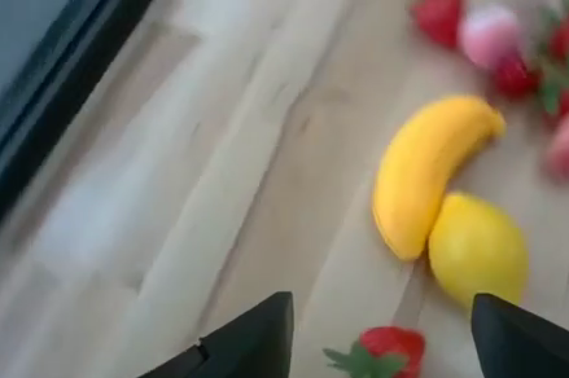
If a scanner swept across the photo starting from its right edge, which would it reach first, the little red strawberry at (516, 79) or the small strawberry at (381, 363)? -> the little red strawberry
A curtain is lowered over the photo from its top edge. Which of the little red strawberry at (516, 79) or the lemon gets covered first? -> the little red strawberry
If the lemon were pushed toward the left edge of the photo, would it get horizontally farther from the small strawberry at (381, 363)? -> no
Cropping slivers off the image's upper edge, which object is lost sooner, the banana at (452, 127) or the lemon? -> the banana
